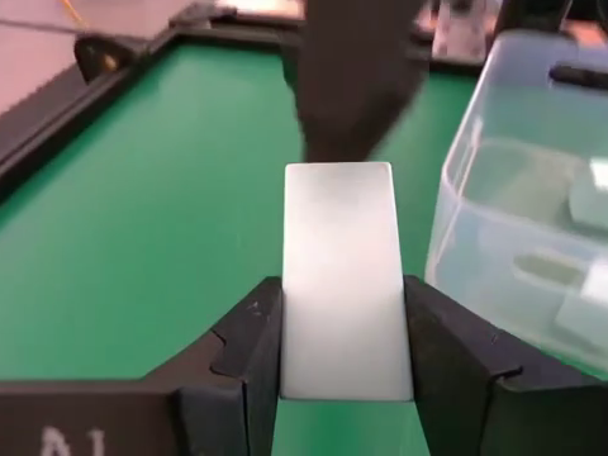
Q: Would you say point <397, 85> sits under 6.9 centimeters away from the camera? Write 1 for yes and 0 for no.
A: 0
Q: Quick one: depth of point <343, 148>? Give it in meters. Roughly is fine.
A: 0.12
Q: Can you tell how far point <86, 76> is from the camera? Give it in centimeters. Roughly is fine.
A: 41
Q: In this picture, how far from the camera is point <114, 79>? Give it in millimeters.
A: 384
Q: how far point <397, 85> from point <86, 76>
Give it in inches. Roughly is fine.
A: 15
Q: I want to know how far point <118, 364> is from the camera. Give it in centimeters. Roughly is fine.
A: 21
